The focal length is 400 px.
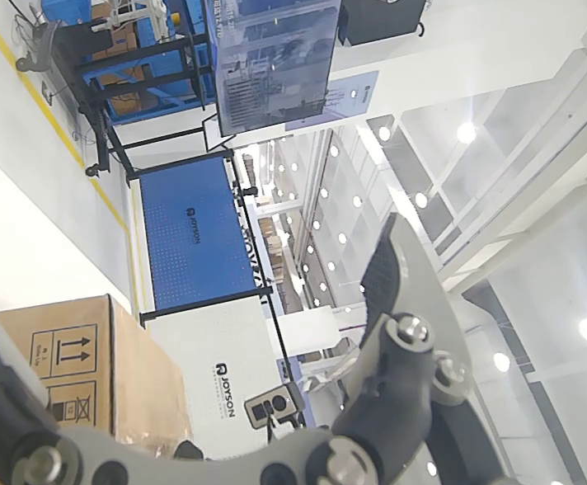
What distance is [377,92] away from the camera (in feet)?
12.211

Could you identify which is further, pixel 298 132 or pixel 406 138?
pixel 406 138

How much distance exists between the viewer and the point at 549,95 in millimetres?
4349

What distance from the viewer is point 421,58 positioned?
3.507 meters

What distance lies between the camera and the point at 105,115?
108.99 inches

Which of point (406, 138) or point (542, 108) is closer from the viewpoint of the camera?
point (542, 108)

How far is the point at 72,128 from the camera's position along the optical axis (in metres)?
2.421

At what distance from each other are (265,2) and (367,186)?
420.5 cm

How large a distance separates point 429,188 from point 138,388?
5.807 metres

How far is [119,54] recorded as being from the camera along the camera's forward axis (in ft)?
7.632

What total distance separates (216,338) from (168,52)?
2223 millimetres

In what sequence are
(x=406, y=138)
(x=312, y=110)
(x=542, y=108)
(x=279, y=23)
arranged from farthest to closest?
(x=406, y=138)
(x=542, y=108)
(x=312, y=110)
(x=279, y=23)

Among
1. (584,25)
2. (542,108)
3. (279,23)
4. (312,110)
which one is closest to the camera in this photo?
(279,23)

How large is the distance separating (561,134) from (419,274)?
16.756 ft

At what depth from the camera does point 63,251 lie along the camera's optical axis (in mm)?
569

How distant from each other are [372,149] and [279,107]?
9.981 ft

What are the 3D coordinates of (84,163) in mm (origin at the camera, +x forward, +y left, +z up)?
(2542, 1465, 550)

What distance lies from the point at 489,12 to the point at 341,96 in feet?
4.445

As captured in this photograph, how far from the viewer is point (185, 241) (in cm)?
356.3

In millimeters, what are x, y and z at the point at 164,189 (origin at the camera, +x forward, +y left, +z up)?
(3808, 1276, 525)

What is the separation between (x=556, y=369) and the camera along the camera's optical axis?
5065 mm

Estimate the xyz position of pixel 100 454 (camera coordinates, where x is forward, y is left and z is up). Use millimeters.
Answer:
(60, 30, -34)

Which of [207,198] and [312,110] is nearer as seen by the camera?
[312,110]
